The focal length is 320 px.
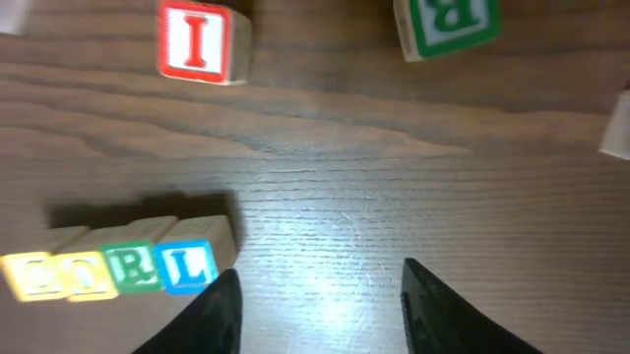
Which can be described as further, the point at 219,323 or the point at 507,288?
the point at 507,288

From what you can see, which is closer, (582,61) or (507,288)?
(582,61)

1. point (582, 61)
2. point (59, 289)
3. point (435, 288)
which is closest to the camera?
point (435, 288)

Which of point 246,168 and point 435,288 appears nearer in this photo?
point 435,288

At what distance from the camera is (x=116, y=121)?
17.5 cm

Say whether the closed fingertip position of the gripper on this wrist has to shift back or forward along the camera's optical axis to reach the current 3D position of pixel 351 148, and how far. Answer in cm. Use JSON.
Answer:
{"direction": "forward", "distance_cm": 7.3}

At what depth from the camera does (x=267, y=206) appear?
183 mm

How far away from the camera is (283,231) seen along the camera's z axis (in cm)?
18.7

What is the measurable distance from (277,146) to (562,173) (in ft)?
0.486

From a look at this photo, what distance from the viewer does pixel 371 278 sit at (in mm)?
191

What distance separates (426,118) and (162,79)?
0.451 ft

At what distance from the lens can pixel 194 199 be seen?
0.608ft

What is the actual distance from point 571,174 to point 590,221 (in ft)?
0.099

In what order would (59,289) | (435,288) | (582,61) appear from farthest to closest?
(59,289) → (582,61) → (435,288)

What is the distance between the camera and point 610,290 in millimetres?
179

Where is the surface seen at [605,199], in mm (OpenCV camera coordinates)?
(153, 12, 164)

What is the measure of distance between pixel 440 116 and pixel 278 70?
0.084m

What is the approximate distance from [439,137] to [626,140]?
7.9 cm

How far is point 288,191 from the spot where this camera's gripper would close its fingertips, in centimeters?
8.9

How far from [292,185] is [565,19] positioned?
5.89 inches

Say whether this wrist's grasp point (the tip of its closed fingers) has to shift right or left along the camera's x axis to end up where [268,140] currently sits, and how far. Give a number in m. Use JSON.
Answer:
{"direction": "left", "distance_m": 0.023}

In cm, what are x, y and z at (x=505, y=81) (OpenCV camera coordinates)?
(9.3, -4.5, 15.2)

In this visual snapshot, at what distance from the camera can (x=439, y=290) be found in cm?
7.3

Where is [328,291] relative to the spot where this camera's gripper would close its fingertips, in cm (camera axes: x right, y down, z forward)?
(1.0, 3.7, 10.1)

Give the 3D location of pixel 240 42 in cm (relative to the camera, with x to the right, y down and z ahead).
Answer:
(-3.2, -5.9, 14.1)

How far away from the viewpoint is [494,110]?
15.6 cm

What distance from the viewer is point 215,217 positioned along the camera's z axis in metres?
0.183
